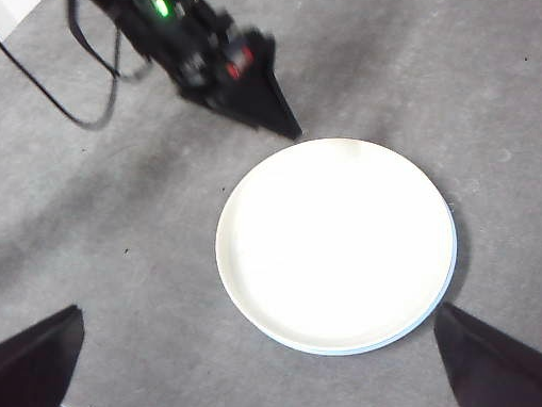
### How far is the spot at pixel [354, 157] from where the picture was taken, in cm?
46.8

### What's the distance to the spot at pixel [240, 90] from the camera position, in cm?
35.5

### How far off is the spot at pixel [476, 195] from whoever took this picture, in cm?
43.5

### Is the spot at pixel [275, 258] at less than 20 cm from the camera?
no

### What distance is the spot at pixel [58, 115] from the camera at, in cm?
65.1

